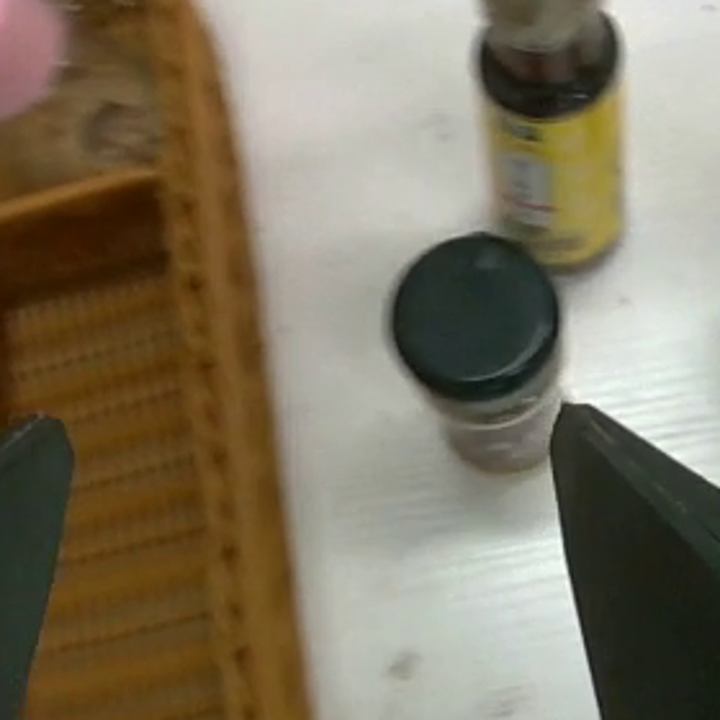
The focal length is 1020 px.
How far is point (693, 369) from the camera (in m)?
0.322
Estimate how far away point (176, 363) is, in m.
0.354
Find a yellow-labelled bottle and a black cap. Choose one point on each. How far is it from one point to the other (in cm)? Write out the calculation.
Yellow-labelled bottle: pixel (551, 52), depth ~ 23.1 cm
Black cap: pixel (477, 307), depth ~ 23.4 cm
Offset across the image ~ 6.1 cm
Depth offset = 23.4 - 23.1 = 0.3 cm
Straight-line distance = sqrt(offset across the image**2 + depth offset**2) = sqrt(6.1**2 + 0.3**2) = 6.1 cm
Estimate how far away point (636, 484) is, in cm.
10.8
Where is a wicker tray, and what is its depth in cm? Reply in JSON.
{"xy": [93, 302], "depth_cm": 37.1}
